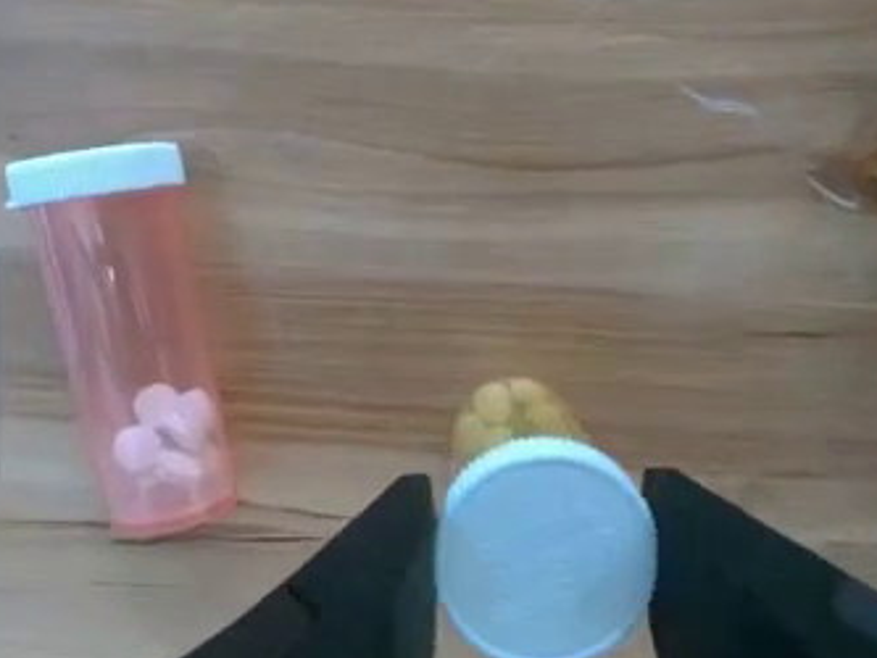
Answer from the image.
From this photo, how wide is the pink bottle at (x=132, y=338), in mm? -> 29mm
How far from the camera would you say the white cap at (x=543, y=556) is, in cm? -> 9.5cm
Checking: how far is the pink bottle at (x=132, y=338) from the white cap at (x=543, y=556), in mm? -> 100mm
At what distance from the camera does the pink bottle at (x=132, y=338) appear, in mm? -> 161mm
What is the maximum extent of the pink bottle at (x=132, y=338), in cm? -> 7.1cm
